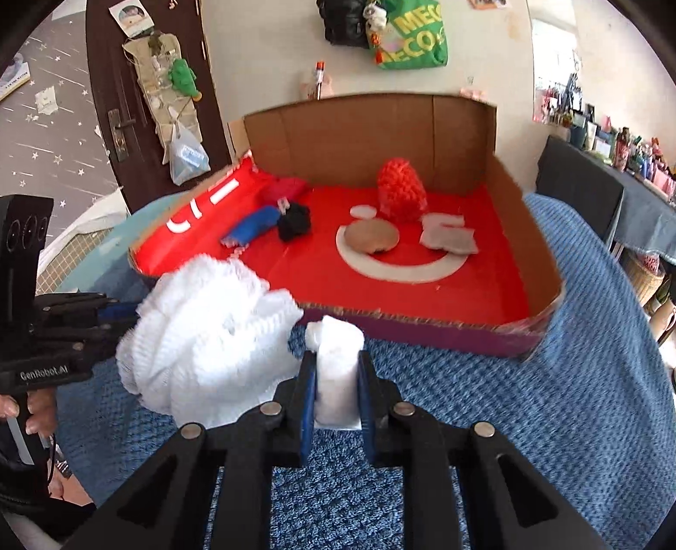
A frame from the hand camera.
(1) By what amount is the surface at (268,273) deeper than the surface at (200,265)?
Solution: Looks like 12.5 centimetres.
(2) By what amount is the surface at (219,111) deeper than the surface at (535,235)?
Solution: Looks like 116.8 centimetres.
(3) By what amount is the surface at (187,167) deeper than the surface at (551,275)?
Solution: Looks like 93.8 centimetres.
